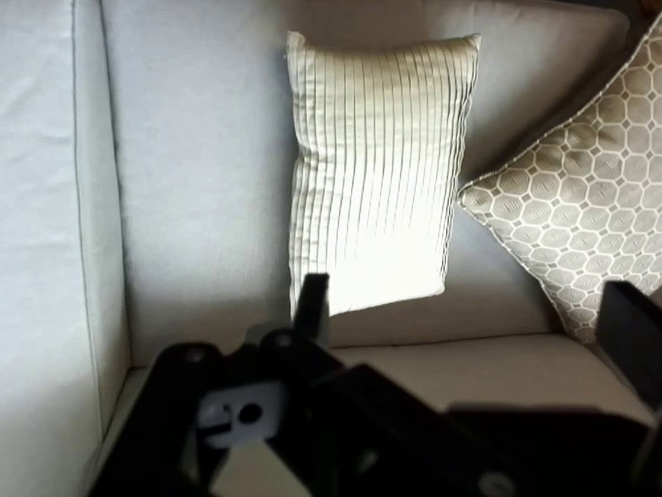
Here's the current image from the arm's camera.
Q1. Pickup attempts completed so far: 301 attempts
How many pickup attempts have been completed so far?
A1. 301 attempts

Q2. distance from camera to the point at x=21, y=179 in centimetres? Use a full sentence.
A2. The range from the camera to the point at x=21, y=179 is 65.7 centimetres.

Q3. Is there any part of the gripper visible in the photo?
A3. Yes, dark parts of the gripper are visible along the bottom.

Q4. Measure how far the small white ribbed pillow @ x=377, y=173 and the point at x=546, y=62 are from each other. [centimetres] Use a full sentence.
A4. The Euclidean distance from the small white ribbed pillow @ x=377, y=173 to the point at x=546, y=62 measures 41.9 centimetres.

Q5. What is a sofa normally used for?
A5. A sofa is normally used for sitting or lounging on.

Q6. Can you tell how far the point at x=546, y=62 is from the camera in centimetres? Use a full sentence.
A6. In camera coordinates, the point at x=546, y=62 has a depth of 86.0 centimetres.

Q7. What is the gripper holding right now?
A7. Nothing that can be seen.

